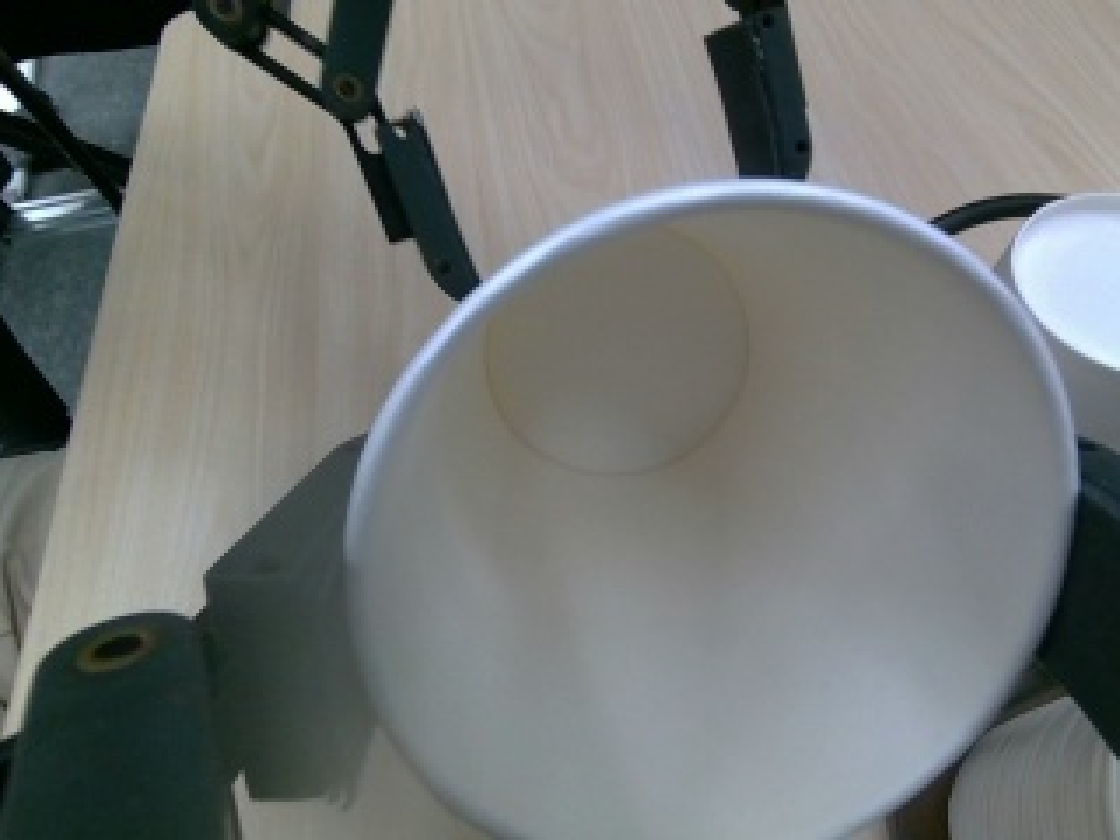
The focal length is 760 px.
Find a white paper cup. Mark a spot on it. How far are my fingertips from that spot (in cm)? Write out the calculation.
Where the fingertips would meet: at (699, 462), depth ~ 11.2 cm
White paper cup: at (722, 526), depth ~ 12.6 cm
Forward = object depth - fingertip depth = 12.6 - 11.2 = 1.4 cm
Right of the fingertips ~ 0.5 cm
Down from the fingertips ~ 1.1 cm
Total distance = sqrt(forward**2 + right**2 + down**2) = sqrt(1.4**2 + 0.5**2 + 1.1**2) = 1.8 cm
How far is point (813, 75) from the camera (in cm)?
43.4
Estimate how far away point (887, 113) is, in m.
0.41
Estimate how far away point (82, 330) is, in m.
1.16
